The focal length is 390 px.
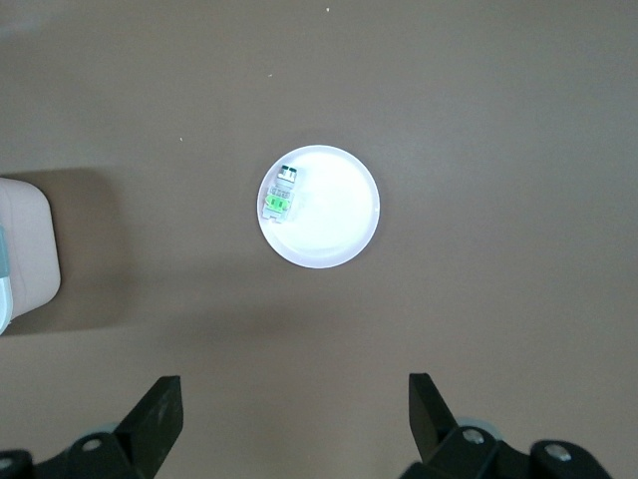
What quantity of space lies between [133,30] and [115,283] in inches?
15.42

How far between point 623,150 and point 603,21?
189 mm

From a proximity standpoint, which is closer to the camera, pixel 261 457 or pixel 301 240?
pixel 301 240

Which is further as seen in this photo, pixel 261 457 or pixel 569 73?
pixel 261 457

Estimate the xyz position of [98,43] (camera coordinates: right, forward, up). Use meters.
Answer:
(-0.339, 0.580, 0.301)

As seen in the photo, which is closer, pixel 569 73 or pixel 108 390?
pixel 569 73

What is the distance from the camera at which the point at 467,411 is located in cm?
62.1

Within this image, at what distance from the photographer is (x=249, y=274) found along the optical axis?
0.609 m

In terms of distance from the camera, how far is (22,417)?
640 millimetres

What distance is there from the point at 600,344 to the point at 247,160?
62.6 centimetres

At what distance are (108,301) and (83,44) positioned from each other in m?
0.399

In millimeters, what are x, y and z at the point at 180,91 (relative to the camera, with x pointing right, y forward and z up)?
(-214, 584, 228)

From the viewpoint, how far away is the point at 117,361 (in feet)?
2.059

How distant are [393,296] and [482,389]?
212 millimetres

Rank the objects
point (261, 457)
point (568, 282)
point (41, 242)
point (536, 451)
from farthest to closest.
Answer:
point (261, 457), point (568, 282), point (41, 242), point (536, 451)

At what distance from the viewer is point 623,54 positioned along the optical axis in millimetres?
563

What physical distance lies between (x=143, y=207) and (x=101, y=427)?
378mm

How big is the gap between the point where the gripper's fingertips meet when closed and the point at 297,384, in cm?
49.3

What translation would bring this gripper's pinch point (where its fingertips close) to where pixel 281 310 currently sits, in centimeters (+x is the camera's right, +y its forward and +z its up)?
(-5.2, 44.9, -5.1)

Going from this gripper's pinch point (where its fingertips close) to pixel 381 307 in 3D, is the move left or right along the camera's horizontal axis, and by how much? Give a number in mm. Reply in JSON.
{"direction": "right", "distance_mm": 105}

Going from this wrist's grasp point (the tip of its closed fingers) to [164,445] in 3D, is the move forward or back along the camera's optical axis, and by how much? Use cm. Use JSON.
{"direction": "back", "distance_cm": 3.1}

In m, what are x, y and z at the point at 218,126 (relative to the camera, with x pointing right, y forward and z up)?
(-0.157, 0.588, 0.176)

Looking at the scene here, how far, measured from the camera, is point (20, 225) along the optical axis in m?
0.511

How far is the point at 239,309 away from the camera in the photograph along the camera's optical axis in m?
0.615

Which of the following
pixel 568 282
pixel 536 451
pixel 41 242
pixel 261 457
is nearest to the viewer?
pixel 536 451

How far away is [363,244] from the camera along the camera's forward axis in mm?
587

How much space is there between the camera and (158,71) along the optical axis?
58.2 centimetres
